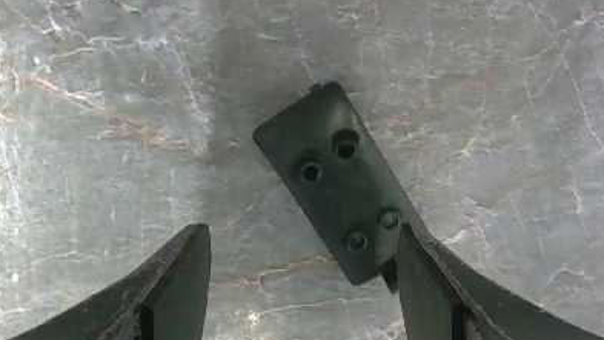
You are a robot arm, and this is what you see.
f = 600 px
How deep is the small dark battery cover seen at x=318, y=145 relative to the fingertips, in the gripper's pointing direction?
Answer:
It's 2.2 cm.
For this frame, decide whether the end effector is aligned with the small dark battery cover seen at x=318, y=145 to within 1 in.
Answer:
Yes.
